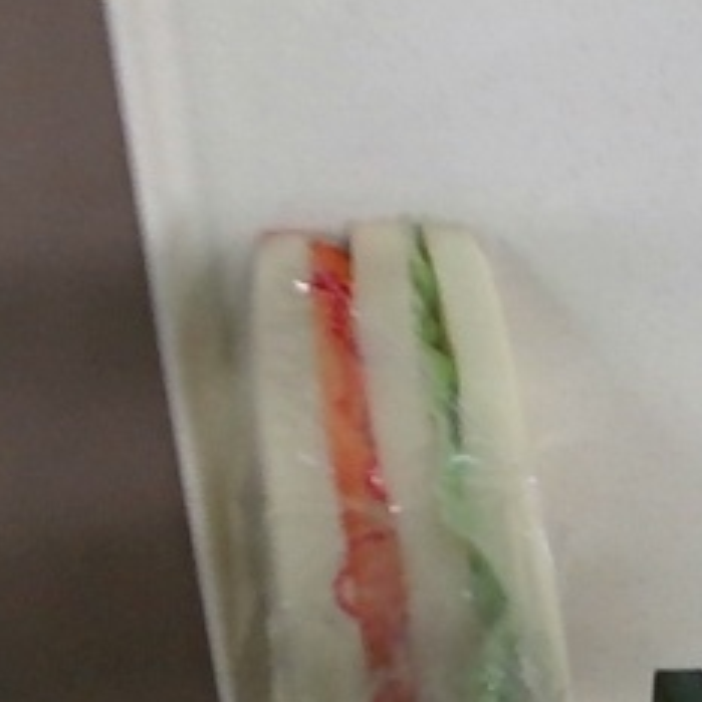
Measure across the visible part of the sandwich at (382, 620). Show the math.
Physical size ≈ 4.6 cm
Endpoints: (269, 632), (554, 604)
Size in pixels = √((554 - 269)² + (632 - 604)²) = 286 px
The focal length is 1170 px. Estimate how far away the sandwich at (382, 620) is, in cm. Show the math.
Depth = focal length × physical size / size in pixels = 1170 × 4.6 / 286 = 18.8 cm
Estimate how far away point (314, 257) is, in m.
0.23
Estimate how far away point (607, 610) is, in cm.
26.7
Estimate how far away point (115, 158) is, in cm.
25.3
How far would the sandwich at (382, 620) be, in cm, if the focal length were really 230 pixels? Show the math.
Depth = focal length × physical size / size in pixels = 230 × 4.6 / 286 = 3.7 cm
